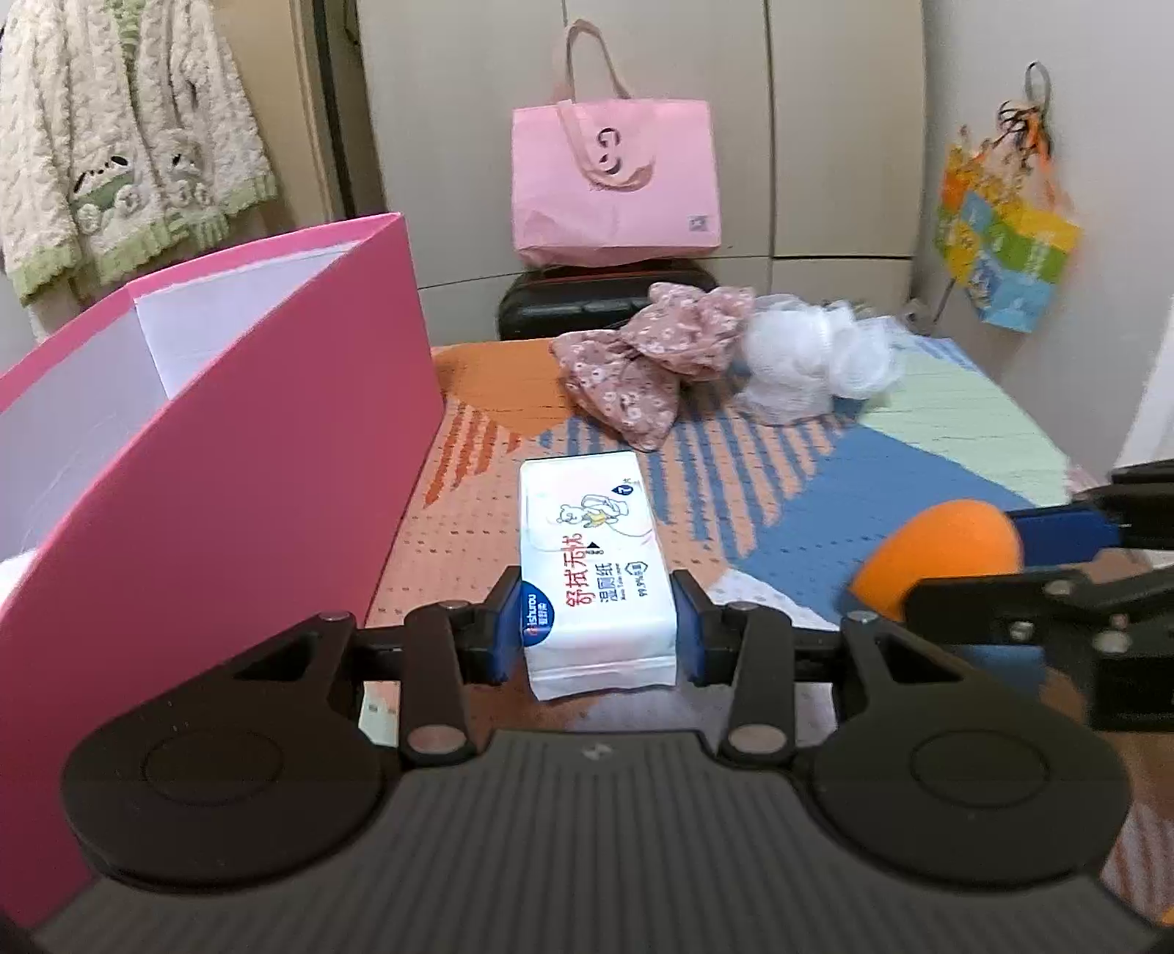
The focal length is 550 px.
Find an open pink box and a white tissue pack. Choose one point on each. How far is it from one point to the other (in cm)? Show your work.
Open pink box: at (221, 470), depth ≈ 10.2 cm
White tissue pack: at (591, 566), depth ≈ 15.3 cm
Offset in the image plane ≈ 8.8 cm
Depth offset = 15.3 − 10.2 = 5.1 cm
Distance = √(offset in the image plane² + depth offset²) = √(8.8² + 5.1²) = 10.2 cm
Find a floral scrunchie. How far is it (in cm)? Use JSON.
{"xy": [650, 360], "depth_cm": 24.0}
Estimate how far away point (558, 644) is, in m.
0.14
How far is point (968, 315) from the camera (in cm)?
82.6
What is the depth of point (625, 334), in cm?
24.2
